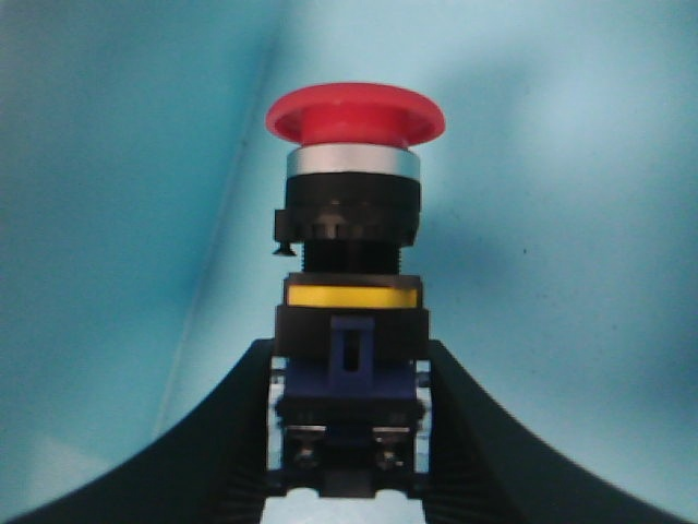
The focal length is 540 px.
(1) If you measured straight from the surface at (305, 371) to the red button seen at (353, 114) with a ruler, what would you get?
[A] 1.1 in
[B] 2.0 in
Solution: B
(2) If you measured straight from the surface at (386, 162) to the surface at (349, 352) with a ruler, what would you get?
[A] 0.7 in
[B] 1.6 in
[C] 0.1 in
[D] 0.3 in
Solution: B
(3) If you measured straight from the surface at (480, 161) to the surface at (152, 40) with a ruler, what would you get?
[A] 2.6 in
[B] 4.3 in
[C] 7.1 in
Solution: B
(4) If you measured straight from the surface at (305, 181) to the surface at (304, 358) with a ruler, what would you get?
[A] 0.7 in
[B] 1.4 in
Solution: B
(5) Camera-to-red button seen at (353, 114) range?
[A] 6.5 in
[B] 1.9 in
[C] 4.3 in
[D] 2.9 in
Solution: C
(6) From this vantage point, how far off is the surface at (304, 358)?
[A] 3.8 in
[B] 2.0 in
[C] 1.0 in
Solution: A
